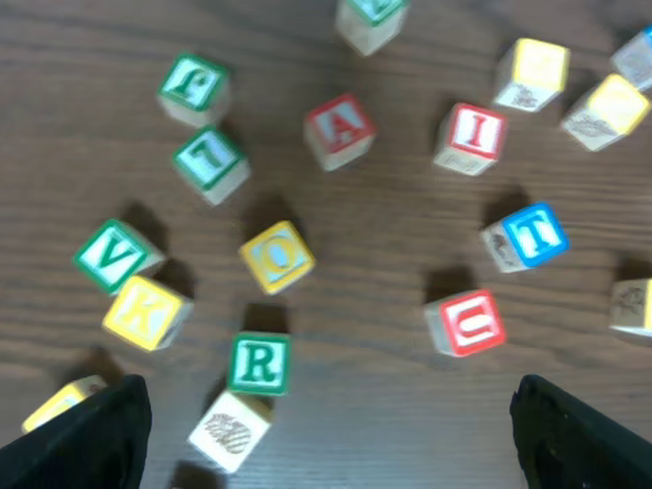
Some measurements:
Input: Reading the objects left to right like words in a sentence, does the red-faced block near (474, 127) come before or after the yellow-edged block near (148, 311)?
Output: After
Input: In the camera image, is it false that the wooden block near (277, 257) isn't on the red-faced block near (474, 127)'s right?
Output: No
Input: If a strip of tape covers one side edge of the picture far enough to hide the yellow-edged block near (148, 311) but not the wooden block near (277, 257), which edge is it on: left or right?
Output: Left
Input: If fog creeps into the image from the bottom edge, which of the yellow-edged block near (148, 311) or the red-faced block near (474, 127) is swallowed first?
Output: The yellow-edged block
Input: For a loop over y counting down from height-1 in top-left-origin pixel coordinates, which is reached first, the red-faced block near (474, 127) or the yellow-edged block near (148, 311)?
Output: The yellow-edged block
